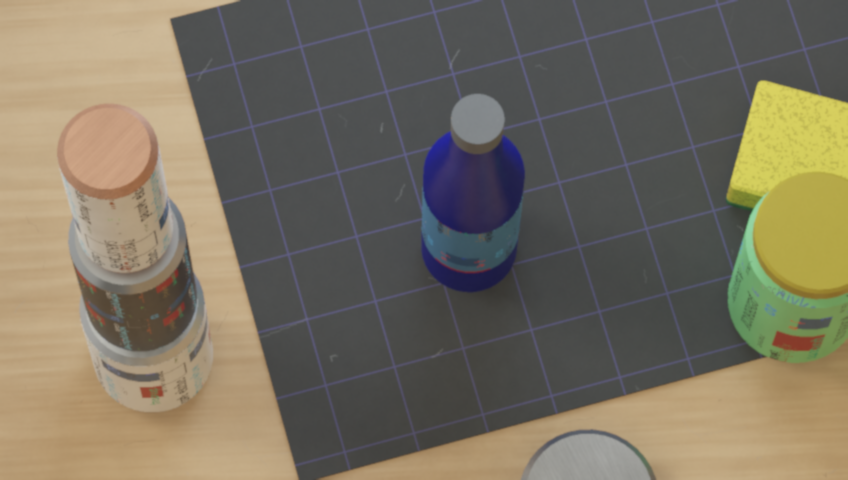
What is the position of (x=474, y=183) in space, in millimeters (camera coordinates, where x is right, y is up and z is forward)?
(29, 33, 2004)

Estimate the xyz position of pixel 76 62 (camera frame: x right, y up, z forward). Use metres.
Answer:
(-0.222, 0.113, 2.212)

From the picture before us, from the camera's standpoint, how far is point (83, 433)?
213.5 cm

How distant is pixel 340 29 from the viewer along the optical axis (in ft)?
7.28

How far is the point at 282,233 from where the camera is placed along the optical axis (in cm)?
217.4

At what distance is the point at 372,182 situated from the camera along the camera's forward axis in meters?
2.19

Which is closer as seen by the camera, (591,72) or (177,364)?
(177,364)

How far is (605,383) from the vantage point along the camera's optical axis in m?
2.15

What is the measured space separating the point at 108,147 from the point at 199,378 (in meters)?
0.34

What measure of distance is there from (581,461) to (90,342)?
0.30 metres

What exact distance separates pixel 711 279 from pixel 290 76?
0.30m

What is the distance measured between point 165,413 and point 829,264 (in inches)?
16.66

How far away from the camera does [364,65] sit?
221.0cm

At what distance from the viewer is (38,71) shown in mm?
2210

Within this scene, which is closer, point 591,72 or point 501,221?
point 501,221

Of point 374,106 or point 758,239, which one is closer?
point 758,239

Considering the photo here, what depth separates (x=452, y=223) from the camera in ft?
6.71

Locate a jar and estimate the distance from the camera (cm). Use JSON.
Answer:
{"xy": [794, 270], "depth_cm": 202.2}
